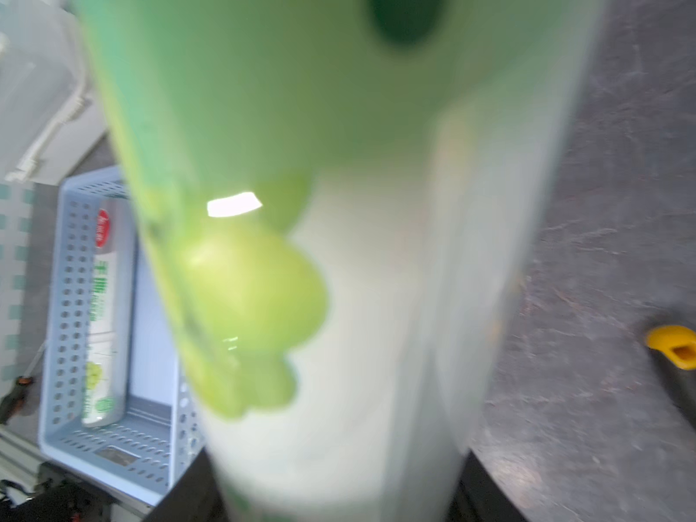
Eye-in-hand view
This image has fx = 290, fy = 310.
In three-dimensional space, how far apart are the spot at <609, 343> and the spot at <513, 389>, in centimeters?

7.6 cm.

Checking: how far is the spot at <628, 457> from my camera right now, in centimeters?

23.0 cm.

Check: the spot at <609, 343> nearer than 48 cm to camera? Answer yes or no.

Yes.

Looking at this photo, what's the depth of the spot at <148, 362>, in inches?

16.0 in.

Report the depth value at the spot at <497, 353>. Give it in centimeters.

26.3 cm.

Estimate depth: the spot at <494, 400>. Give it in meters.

0.261 m.

